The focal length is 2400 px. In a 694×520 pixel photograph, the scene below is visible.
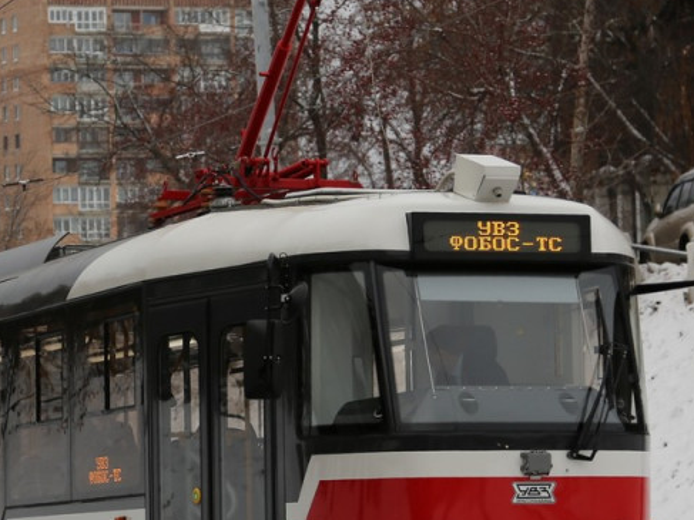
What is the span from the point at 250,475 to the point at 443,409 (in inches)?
47.6

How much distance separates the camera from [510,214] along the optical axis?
43.2 feet

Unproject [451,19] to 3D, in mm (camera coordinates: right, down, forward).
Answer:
(1839, -4260, 42482)

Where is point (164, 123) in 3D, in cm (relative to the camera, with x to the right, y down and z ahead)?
(-364, -273, 4777)

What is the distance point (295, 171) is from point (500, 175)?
2340mm

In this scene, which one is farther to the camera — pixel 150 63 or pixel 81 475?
pixel 150 63

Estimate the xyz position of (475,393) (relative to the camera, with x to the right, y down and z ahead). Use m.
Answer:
(0.67, 0.70, 12.65)

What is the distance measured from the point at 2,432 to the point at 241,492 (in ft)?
10.9

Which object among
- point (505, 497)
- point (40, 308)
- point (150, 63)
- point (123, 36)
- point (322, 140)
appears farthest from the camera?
point (123, 36)

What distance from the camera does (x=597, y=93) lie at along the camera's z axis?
47.3m

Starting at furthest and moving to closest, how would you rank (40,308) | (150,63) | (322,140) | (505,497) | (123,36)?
(123,36), (150,63), (322,140), (40,308), (505,497)

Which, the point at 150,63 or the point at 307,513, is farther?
the point at 150,63

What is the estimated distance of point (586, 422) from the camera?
12.9m

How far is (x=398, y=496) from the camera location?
40.6ft

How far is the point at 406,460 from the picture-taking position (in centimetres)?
1241

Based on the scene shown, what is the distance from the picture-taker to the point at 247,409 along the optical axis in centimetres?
1311

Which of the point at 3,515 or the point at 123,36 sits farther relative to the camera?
the point at 123,36

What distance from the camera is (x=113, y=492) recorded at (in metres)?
14.3

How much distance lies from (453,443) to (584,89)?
30.2 meters

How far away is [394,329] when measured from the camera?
41.5ft

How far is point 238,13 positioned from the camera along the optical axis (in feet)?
195

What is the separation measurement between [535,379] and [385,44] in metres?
29.4

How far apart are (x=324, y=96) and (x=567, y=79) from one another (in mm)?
5055
